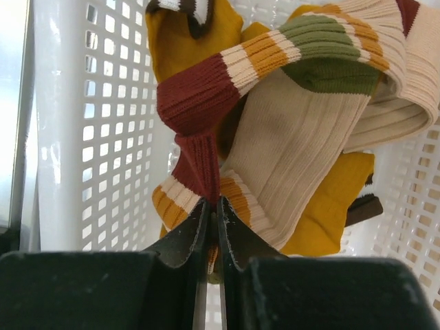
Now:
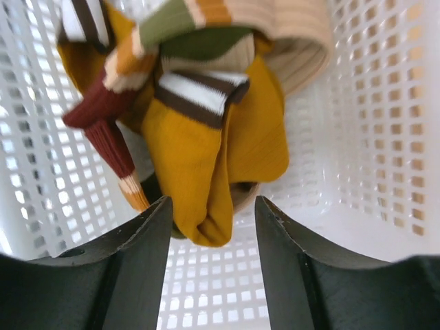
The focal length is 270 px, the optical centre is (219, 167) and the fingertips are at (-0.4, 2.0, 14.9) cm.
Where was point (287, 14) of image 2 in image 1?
[414, 78]
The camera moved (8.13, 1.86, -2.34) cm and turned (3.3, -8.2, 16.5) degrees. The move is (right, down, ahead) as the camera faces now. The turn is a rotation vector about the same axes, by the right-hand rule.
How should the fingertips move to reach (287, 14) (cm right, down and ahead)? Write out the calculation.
Match in image 1: (414, 78)
Lens distortion: small
Without the rotation = (414, 78) rotated by (-3.3, 8.2, -16.5) degrees = (437, 24)
Shift in x = 437 − 287 = 150 px
Pixels from centre = 437 − 219 = 218 px
Depth = (focal length × move right − pixels from centre × move ahead) / shift = (270 × 8.13 − 218 × (-2.34)) / 150 = (2195.1 − (-510.12)) / 150 = 2705.22 / 150 = 18.0 cm
Right of the camera = (x − centre x) × depth / focal length = (287 − 219) × 18.0 / 270 = 4.5 cm
Down from the camera = (y − centre y) × depth / focal length = (14 − 167) × 18.0 / 270 = -10.2 cm
Offset = (right, down, depth) − fingertips = (4.5, -10.2, 18.0) − (-0.4, 2.0, 14.9) = (4.9, -12.2, 3.1) cm
If I closed now, would that point be between the fingertips? no
